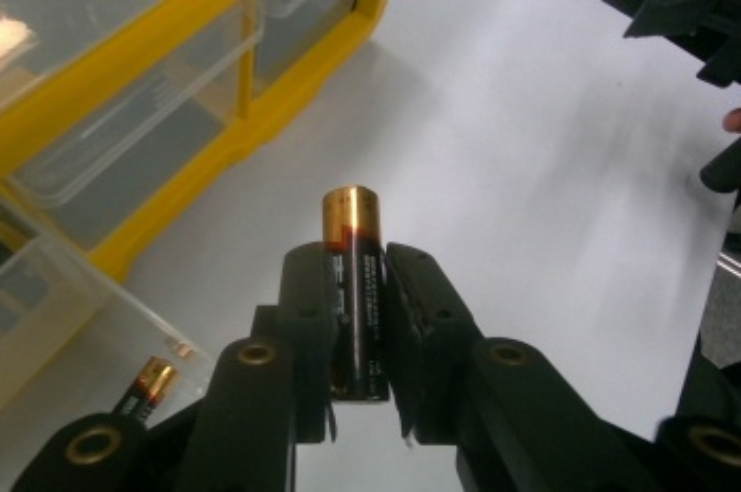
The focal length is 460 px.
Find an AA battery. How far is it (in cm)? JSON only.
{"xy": [351, 240], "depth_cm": 9.3}
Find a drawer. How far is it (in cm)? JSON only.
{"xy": [26, 359], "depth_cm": 19.1}
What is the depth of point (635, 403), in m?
0.258
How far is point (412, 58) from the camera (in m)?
0.331
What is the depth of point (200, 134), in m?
0.236
